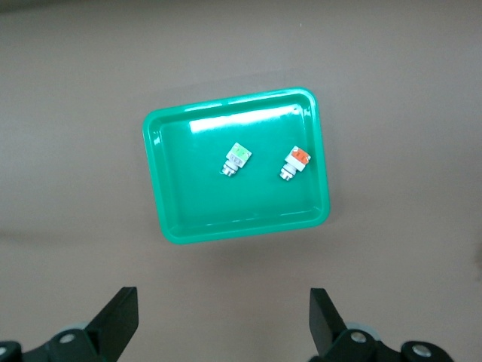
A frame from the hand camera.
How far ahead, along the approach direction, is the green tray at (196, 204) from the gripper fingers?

43.8cm

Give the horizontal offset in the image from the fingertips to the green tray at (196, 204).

Left: 8.8cm

